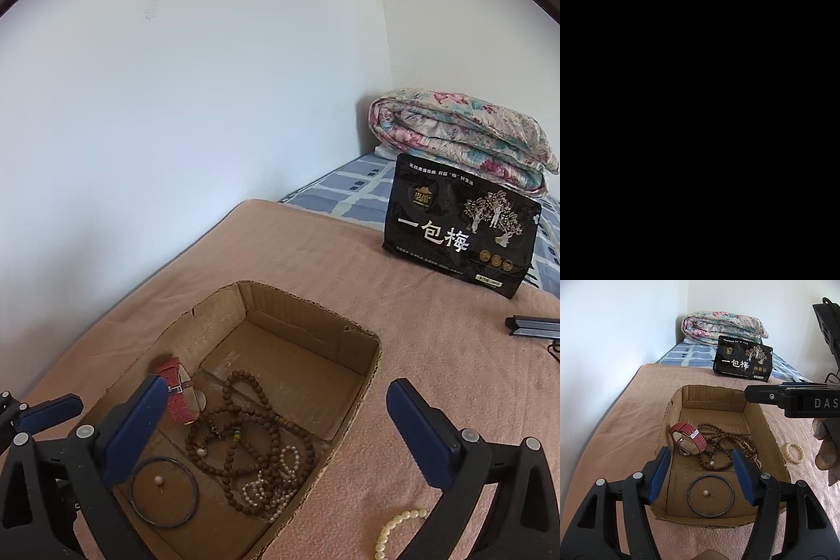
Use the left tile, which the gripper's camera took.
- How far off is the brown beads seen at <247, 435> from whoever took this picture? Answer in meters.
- 0.200 meters
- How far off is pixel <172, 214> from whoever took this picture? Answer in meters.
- 0.416 meters
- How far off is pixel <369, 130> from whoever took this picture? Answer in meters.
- 0.946 meters
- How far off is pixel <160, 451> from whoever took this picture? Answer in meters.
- 0.187 meters
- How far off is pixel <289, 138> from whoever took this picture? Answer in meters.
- 0.588 meters
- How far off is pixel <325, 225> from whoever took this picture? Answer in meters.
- 0.460 meters
